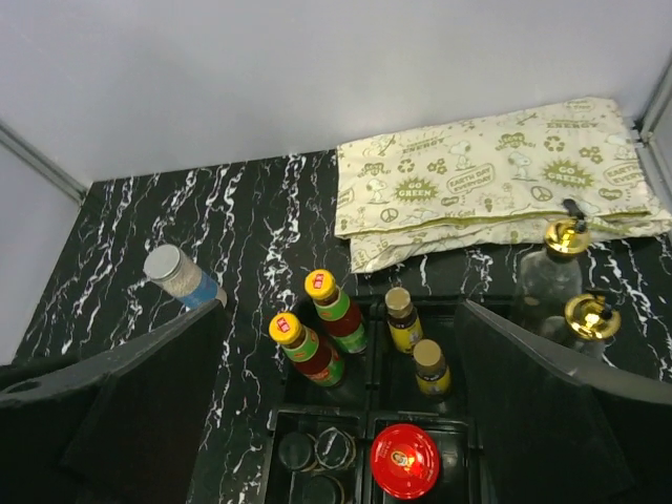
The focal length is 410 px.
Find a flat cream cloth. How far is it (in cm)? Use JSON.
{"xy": [494, 173], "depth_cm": 64.6}
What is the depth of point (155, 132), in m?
0.812
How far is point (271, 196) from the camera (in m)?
0.800
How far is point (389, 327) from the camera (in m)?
0.556
